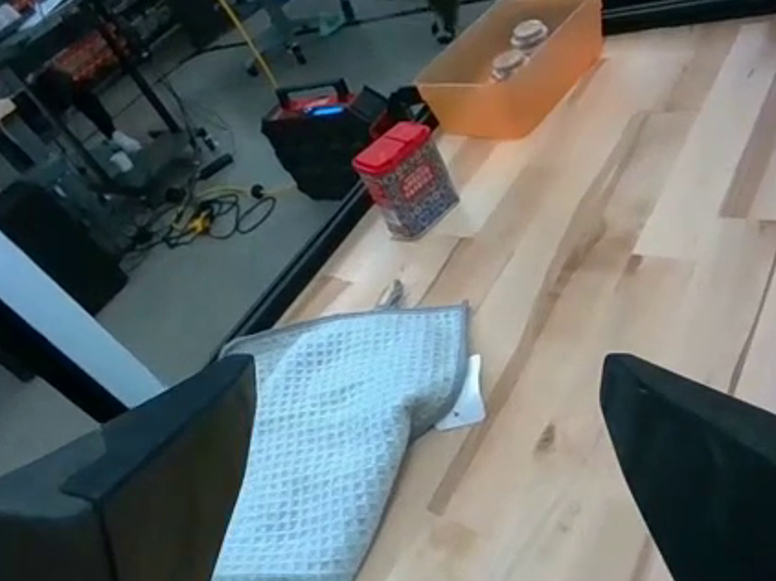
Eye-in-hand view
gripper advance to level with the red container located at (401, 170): 416 mm
